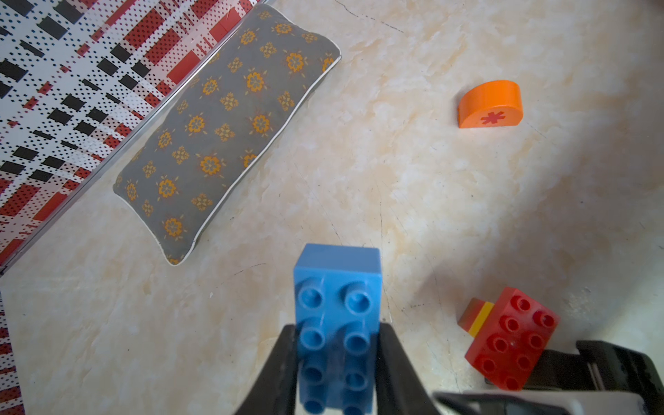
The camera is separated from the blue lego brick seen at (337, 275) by 7.9 cm.
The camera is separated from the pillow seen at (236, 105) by 31.6 cm.
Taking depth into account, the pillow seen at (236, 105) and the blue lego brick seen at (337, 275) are 31.1 cm apart.
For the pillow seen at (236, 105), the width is 15.1 cm.
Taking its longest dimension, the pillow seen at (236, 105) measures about 33.7 cm.
